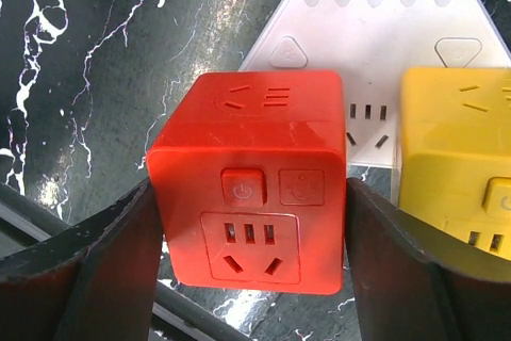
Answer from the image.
Would sliding the white power strip a little rightward in the image bring it nearer to the red plug adapter at (x=247, y=159)?
Answer:
No.
If the robot turned its wrist camera as little as possible so that the yellow adapter at (x=497, y=171) ended up dead centre, would it turn left or right?
Answer:
Right.
In a y-up frame laid over the photo, is the y component of the offset vector from the white power strip toward the yellow adapter at (x=497, y=171) positive or negative?
Answer:
Negative.
Suppose a gust pushed the yellow adapter at (x=497, y=171) leftward in the camera's view. Would that bring it nearer to the white power strip side to side?
Answer:
Yes.
